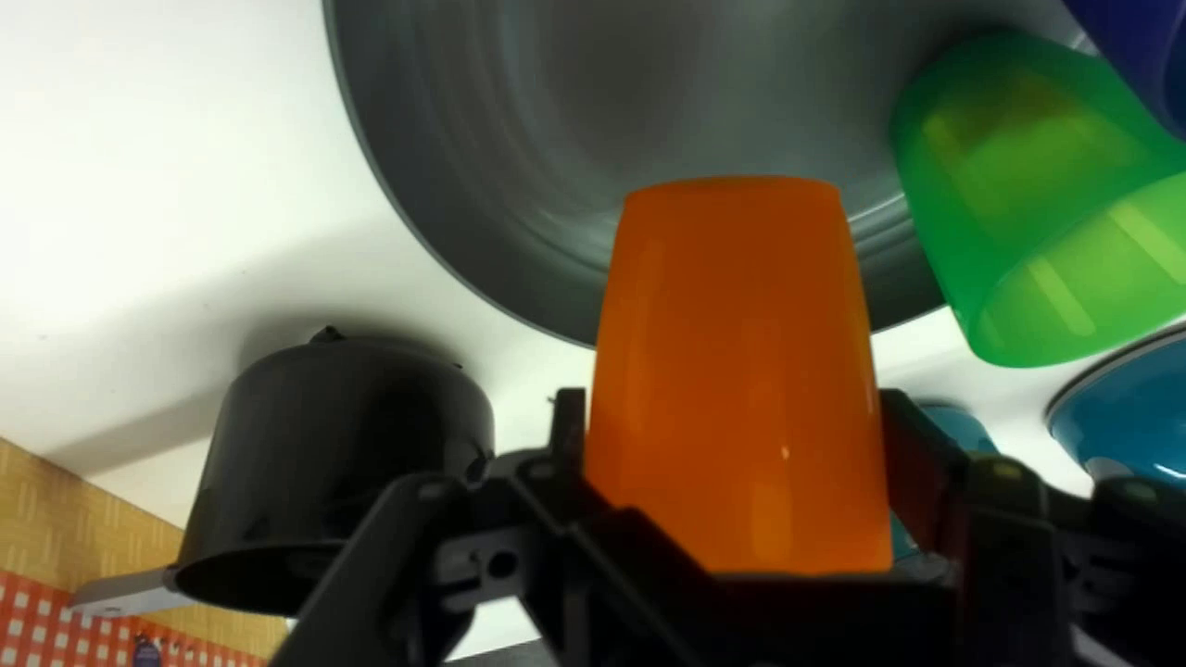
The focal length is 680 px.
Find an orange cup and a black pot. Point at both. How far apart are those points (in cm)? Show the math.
Orange cup: pixel (735, 441), depth ≈ 13.3 cm
Black pot: pixel (352, 413), depth ≈ 23.8 cm
Gap across the image ≈ 11.2 cm
Depth gap = 23.8 - 13.3 = 10.5 cm
Distance = sqrt(gap across the image^2 + depth gap^2) = sqrt(11.2^2 + 10.5^2) = 15.4 cm
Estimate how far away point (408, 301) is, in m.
0.262
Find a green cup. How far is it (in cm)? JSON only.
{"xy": [1043, 165], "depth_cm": 16.4}
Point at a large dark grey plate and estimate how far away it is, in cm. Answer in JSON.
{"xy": [537, 105], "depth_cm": 19.8}
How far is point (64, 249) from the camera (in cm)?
21.6
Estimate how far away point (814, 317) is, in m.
0.142
